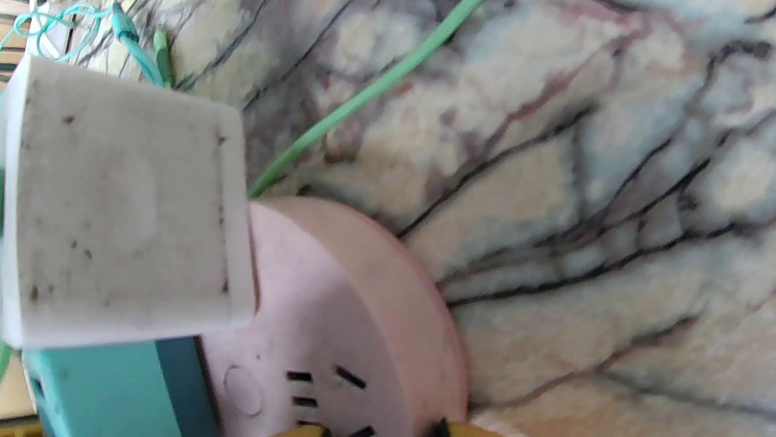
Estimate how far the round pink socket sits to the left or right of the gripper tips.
10 mm left
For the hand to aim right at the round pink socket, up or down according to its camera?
up
